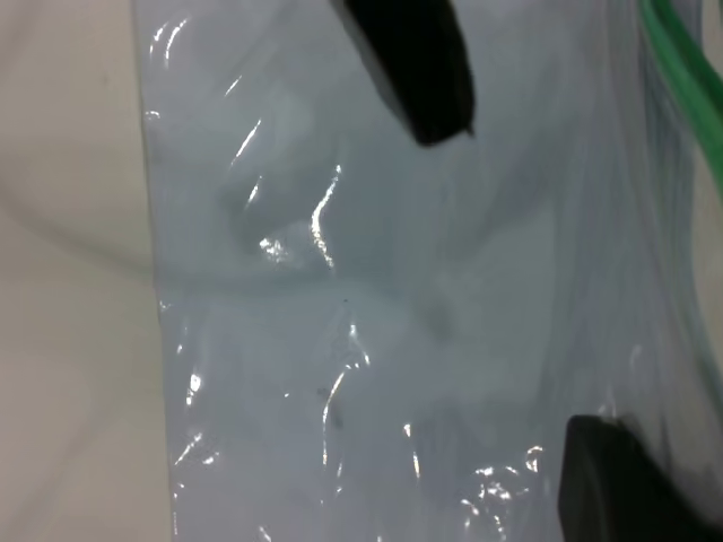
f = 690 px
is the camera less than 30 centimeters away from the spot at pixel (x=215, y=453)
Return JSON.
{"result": true}
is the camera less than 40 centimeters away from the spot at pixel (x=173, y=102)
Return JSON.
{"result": true}
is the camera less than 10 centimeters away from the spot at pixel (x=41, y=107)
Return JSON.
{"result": false}
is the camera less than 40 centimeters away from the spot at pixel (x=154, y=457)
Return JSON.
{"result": true}
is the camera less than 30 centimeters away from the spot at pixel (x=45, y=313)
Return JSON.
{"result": true}
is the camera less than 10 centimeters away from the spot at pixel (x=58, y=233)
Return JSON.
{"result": false}
